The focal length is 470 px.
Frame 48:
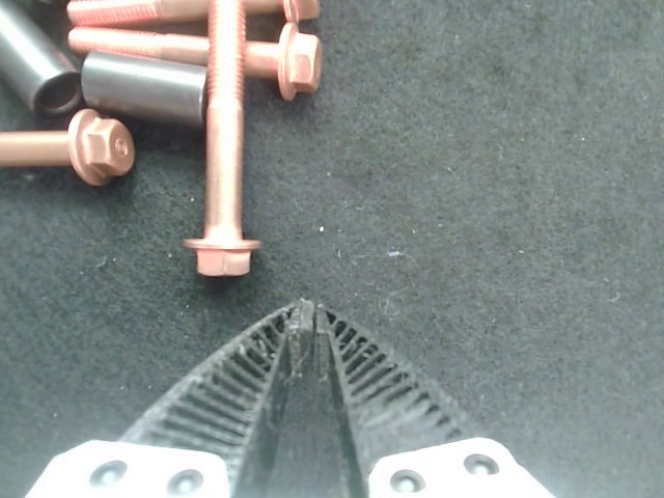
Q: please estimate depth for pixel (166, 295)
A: roughly 6.3 inches
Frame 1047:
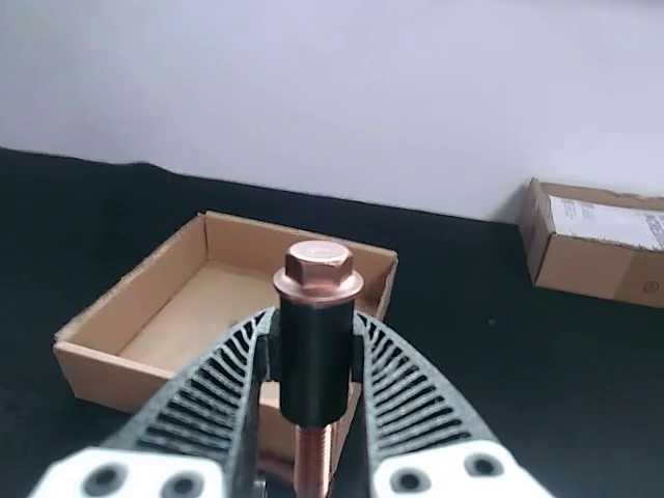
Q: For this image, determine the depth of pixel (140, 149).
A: roughly 20.8 inches
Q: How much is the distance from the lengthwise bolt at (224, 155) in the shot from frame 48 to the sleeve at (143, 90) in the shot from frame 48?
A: roughly 1.2 inches
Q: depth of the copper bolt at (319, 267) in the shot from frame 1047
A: roughly 4.6 inches
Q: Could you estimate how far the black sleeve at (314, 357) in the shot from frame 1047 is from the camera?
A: roughly 4.7 inches
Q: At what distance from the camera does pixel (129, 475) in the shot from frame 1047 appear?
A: roughly 2.8 inches
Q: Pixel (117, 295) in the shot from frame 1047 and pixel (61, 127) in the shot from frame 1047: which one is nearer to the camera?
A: pixel (117, 295) in the shot from frame 1047
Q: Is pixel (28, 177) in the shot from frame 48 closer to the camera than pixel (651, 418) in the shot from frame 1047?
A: yes
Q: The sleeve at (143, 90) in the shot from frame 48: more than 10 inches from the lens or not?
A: no
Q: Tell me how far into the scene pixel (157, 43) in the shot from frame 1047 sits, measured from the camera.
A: roughly 18.3 inches
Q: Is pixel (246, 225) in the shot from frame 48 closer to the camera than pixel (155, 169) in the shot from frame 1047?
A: yes
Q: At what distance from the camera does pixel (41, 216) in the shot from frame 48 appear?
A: roughly 6.4 inches
